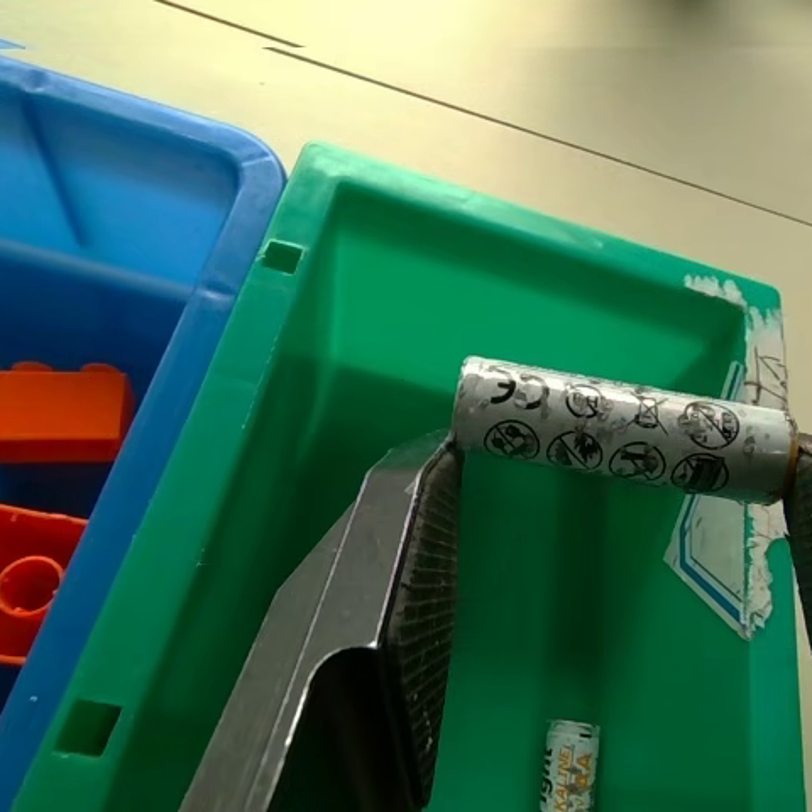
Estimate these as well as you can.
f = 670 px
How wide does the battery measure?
Around 13mm across.

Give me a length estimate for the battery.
49mm.

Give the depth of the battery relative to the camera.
Roughly 95mm.

